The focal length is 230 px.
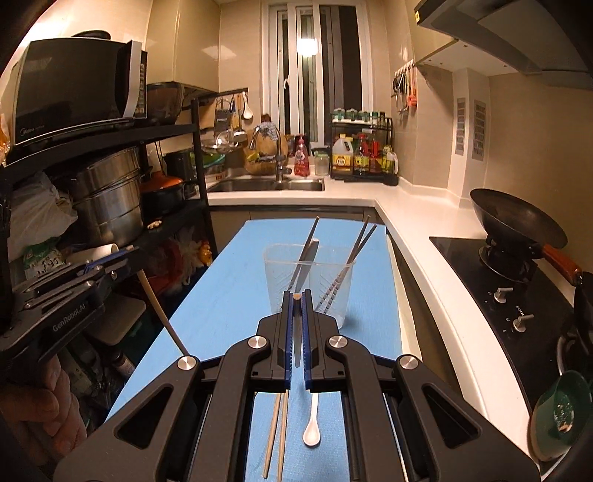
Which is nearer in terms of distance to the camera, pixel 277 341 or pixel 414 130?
pixel 277 341

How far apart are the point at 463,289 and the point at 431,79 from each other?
3.312 feet

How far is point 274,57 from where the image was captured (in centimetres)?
123.9

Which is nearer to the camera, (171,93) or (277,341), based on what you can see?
(277,341)

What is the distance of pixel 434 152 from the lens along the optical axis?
927 millimetres

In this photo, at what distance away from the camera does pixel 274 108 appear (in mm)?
1441

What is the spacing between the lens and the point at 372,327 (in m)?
0.407

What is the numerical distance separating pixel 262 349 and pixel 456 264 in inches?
23.21

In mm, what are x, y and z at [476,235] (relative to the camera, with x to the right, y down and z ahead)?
(646, -25, 629)

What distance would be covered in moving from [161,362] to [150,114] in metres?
0.810

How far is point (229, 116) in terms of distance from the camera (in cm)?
136.5

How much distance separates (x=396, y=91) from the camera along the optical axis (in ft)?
3.381

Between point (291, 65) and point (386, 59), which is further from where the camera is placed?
point (291, 65)

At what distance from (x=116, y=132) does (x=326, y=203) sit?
2.858ft

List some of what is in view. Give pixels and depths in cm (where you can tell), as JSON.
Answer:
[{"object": "white spoon", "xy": [312, 426], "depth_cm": 23.7}, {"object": "clear plastic holder", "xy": [311, 284]}, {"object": "green bowl", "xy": [561, 412]}, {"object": "wok", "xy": [519, 226]}]

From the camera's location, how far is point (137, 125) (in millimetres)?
541

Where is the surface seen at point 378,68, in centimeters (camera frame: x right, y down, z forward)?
(55.8, -117.6, 112.8)

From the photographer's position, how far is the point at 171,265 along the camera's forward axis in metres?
0.874
